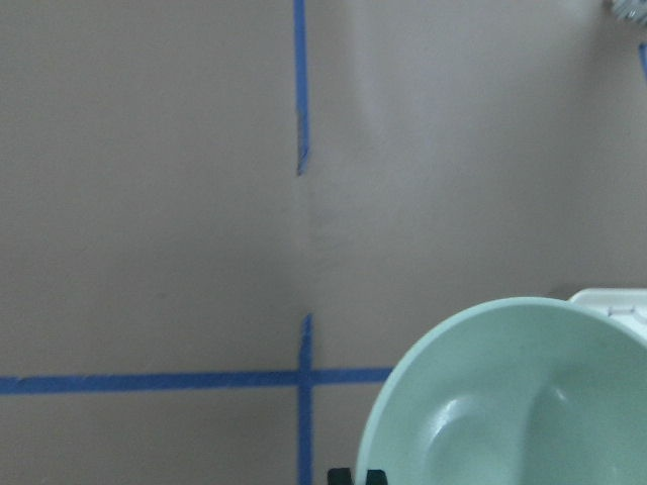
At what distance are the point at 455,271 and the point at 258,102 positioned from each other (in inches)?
7.99

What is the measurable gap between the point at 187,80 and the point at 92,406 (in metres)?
0.238

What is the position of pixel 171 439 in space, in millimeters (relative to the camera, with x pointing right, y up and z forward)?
(-91, -115, 279)

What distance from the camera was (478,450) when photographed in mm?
204

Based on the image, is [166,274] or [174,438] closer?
[174,438]

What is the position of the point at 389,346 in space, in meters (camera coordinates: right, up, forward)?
(0.046, -0.071, 0.333)

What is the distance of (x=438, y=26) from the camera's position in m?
0.447

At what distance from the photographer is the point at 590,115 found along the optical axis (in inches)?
18.28

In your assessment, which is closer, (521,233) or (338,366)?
(338,366)

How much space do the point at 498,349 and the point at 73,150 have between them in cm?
29.3

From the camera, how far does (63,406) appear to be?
0.886 feet

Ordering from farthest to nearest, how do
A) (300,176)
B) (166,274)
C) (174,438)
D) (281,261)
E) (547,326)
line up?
(300,176) > (281,261) > (166,274) > (174,438) > (547,326)

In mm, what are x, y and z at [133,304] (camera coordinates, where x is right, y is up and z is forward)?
(-120, -38, 297)

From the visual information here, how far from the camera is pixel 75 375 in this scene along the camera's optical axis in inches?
10.89

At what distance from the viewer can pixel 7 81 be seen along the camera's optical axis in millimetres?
322

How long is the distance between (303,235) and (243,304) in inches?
2.64

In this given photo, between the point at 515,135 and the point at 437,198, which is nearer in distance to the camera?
the point at 437,198

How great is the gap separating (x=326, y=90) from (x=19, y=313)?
0.893ft

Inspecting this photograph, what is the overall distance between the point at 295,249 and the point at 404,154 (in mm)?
128

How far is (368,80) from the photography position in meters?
0.404

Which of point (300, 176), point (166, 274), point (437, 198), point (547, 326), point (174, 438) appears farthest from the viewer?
point (437, 198)

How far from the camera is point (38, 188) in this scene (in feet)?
1.001

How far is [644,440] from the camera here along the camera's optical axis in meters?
0.185
